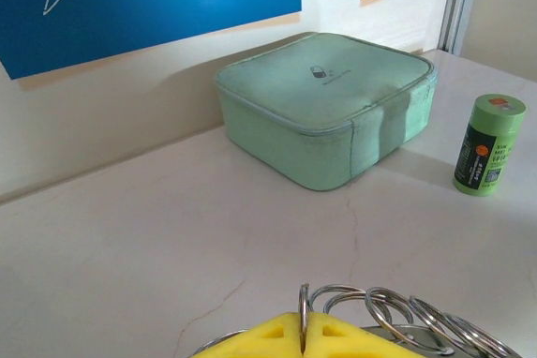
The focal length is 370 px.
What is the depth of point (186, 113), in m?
0.576
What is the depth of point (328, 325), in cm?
8.3
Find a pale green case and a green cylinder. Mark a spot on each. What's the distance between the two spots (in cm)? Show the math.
Pale green case: at (321, 105), depth ≈ 43.1 cm
Green cylinder: at (499, 114), depth ≈ 36.7 cm
Gap across the image ≈ 17.5 cm
Depth gap = 43.1 - 36.7 = 6.4 cm
Distance = √(gap across the image² + depth gap²) = √(17.5² + 6.4²) = 18.6 cm
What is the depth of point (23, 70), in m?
0.427
